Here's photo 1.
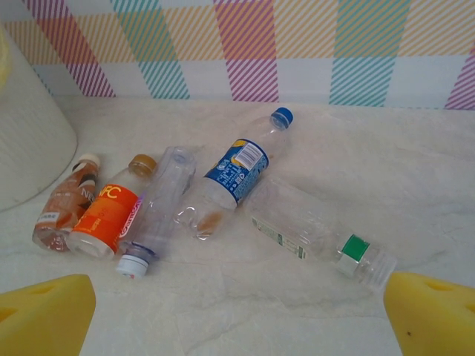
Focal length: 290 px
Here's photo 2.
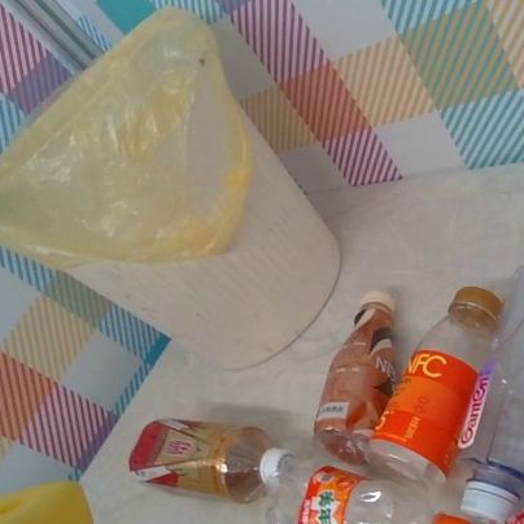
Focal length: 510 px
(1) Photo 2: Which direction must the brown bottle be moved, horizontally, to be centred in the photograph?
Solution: left
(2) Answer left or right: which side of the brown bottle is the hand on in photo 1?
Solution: right
